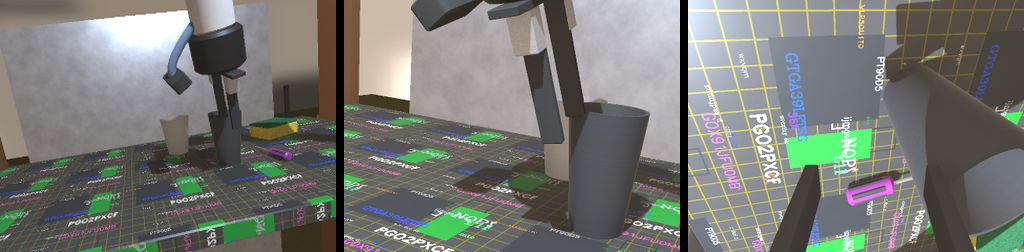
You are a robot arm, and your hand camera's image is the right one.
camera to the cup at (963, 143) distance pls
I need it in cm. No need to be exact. 12cm
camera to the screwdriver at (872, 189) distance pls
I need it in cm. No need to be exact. 25cm
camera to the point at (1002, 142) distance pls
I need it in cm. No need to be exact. 11cm
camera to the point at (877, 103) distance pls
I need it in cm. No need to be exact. 22cm
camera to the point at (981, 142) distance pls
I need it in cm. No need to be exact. 11cm
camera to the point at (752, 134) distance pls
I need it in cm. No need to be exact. 21cm
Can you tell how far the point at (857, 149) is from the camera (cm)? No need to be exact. 24cm
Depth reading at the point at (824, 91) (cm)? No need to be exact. 20cm
